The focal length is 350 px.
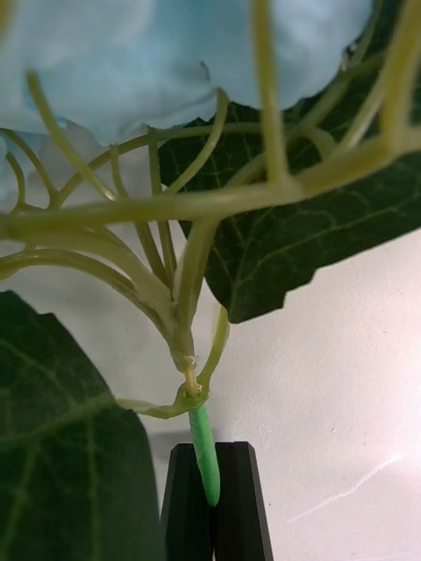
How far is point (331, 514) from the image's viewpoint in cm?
11.9

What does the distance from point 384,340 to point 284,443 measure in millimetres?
45

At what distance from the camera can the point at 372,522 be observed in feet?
0.399

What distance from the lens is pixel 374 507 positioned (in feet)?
0.393

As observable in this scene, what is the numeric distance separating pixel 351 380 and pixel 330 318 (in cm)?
2.2

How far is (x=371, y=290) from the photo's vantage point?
9.7 cm

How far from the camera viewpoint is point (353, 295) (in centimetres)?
9.8

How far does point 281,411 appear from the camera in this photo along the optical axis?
10.6cm

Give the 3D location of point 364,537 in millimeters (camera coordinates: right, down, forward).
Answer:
(57, 93, 123)

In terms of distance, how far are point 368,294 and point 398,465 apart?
64 millimetres

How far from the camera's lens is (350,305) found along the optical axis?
98 millimetres

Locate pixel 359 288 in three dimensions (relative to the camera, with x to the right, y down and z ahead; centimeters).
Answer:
(4.3, 0.2, 9.7)

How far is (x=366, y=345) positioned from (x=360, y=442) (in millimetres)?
35

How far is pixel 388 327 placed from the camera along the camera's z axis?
100 millimetres

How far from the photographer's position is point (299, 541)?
12.1cm

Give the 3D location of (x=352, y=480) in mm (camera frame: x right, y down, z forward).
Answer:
(50, 68, 116)
